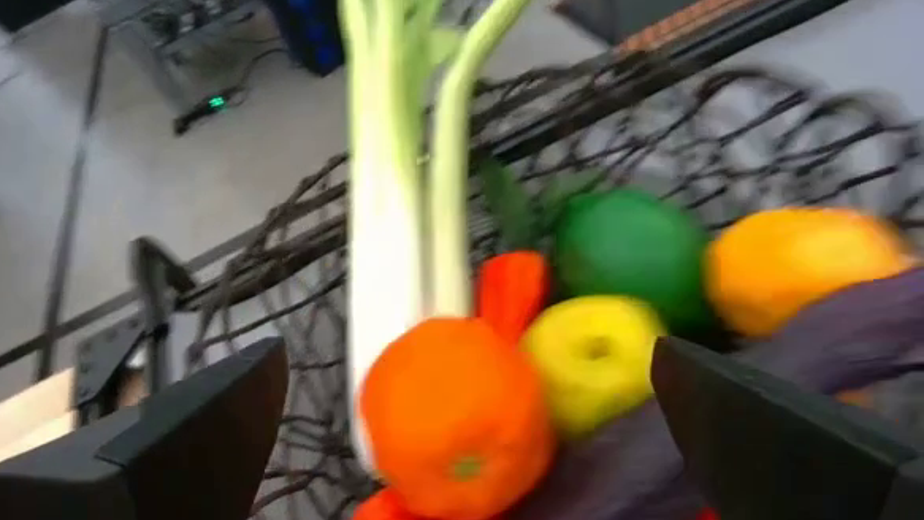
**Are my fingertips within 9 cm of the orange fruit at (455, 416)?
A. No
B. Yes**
B.

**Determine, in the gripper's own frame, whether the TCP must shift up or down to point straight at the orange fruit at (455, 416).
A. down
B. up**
A.

